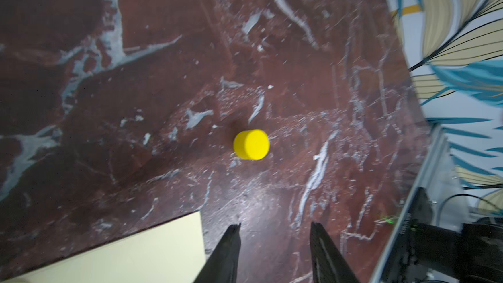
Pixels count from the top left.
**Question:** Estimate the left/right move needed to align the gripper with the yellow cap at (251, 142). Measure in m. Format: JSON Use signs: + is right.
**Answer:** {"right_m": -0.020}

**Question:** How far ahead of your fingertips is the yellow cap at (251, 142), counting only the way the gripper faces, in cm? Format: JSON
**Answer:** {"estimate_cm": 8.0}

